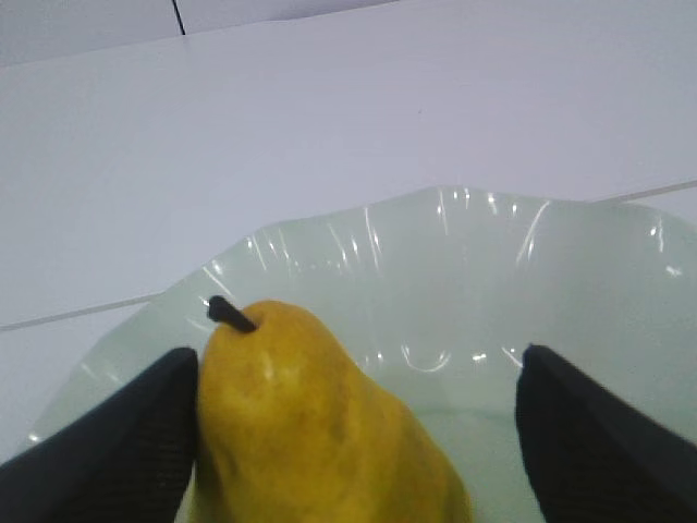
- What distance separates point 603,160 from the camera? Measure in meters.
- Point 603,160 sits about 0.326 m away.
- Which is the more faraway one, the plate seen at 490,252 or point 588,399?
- The plate seen at 490,252 is further away.
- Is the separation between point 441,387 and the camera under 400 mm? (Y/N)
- Y
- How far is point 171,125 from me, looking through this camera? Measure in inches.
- I'd estimate 18.6 in.
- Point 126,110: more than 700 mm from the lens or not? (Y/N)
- N
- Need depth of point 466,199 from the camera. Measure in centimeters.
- That's 22.2 cm.
